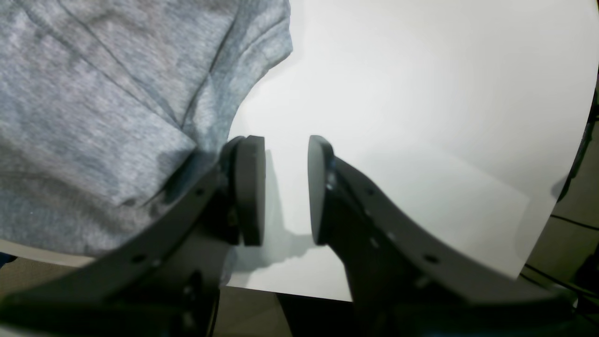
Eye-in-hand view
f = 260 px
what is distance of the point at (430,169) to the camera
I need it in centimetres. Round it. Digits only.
23

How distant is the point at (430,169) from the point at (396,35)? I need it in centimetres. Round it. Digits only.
12

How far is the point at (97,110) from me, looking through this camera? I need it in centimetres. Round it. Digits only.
15

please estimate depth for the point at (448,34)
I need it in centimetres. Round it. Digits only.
20

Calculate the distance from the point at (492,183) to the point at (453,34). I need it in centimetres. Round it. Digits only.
15

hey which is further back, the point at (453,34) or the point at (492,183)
point at (492,183)

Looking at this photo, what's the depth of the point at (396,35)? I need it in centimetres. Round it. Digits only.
19

